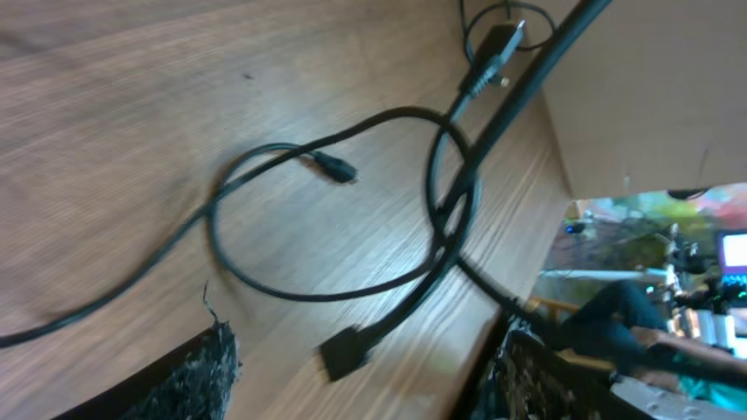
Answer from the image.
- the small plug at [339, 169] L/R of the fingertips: Left.
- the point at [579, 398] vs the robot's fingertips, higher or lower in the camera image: Lower.
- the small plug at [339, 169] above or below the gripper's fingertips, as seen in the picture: Above.
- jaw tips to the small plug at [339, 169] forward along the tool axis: 26.3 cm.
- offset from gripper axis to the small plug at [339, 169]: Left by 3.3 cm, down by 4.9 cm.
